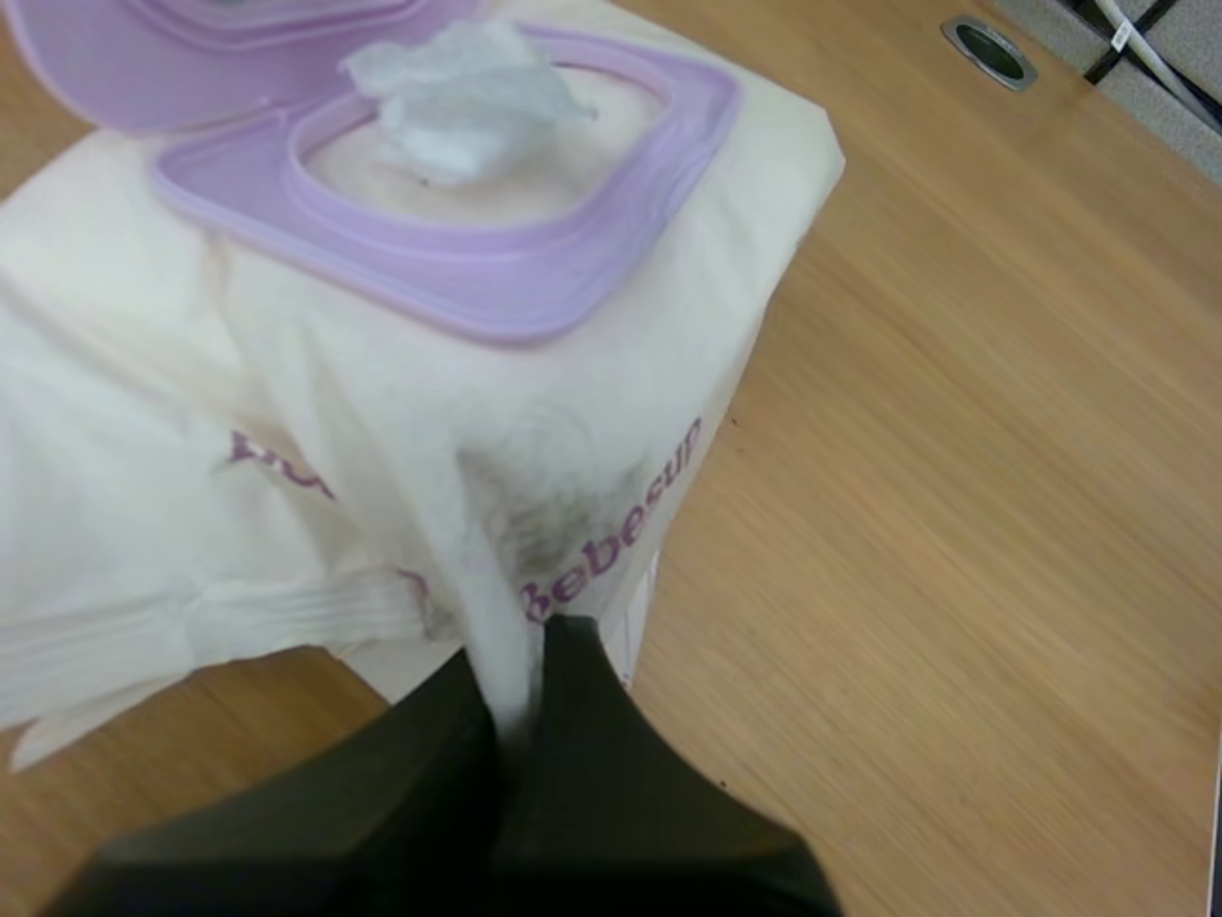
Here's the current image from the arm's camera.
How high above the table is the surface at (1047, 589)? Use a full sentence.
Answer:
Measured up from the table, the surface at (1047, 589) is at 0 millimetres.
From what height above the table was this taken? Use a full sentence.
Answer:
The lens's height over the table is 150 millimetres.
